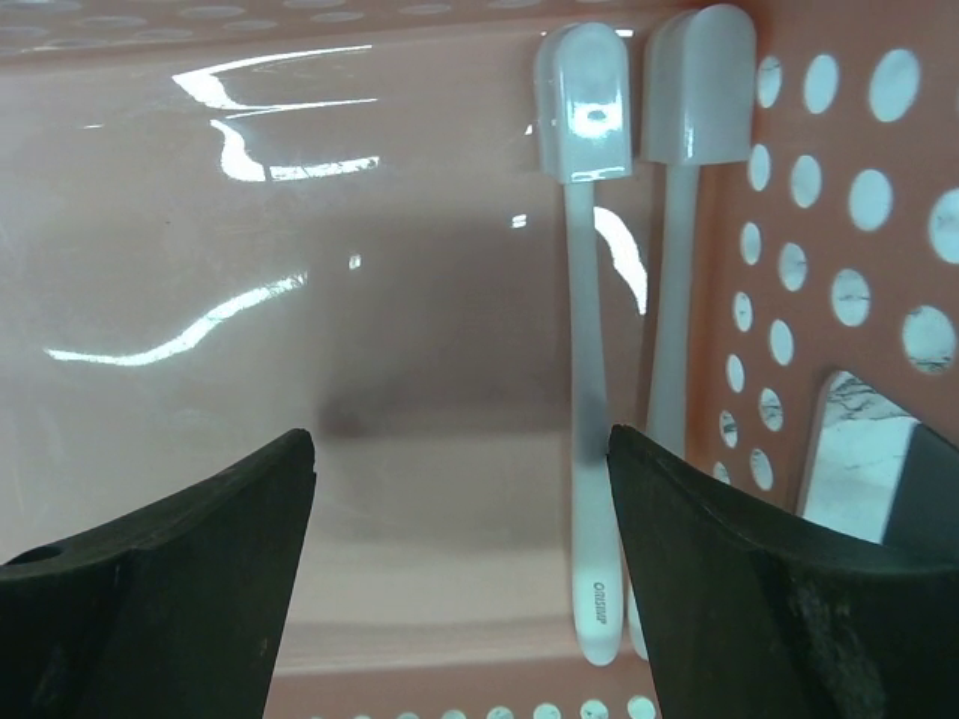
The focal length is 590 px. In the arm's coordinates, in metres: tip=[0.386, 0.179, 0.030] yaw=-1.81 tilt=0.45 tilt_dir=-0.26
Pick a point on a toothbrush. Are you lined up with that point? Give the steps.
Toothbrush: pixel (580, 60)
Spot straight below the gripper: (462, 424)
Error right in the picture: about 0.025 m
Error up in the picture: about 0.085 m
Picture right, in the arm's axes = (cos(yaw), sin(yaw)) = (cos(-1.81), sin(-1.81)) = (-0.237, -0.972)
Picture up, in the arm's axes = (-sin(yaw), cos(yaw)) = (0.972, -0.237)
Move = error right * picture right + error up * picture up = 0.025 * (-0.237, -0.972) + 0.085 * (0.972, -0.237) = (0.077, -0.044) m
Goal = tip + move = (0.386, 0.179) + (0.077, -0.044) = (0.463, 0.135) m
Distance to move = sqrt(0.077^2 + (-0.044)^2) = 0.089 m
Lined up (within 0.02 m)? 0.089 >= 0.02, so no
